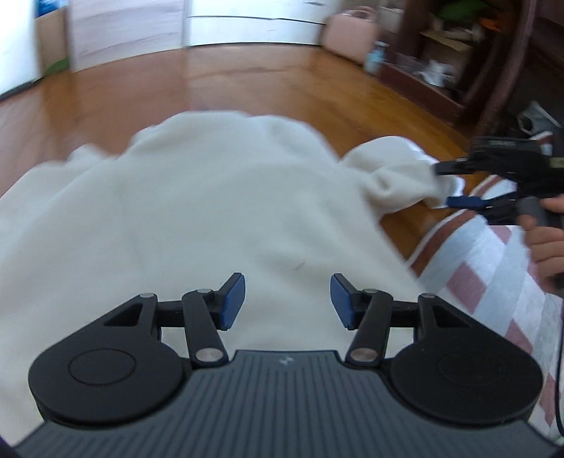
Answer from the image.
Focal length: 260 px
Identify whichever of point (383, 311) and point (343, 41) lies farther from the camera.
Point (343, 41).

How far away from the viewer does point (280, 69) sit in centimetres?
Approximately 66.3 cm.

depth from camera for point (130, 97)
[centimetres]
Approximately 44.0 cm.

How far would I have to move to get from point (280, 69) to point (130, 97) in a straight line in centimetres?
Approximately 43.2 cm.

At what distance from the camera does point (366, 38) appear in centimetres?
Approximately 78.5 cm.

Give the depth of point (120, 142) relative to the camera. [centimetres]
Approximately 33.7 cm.

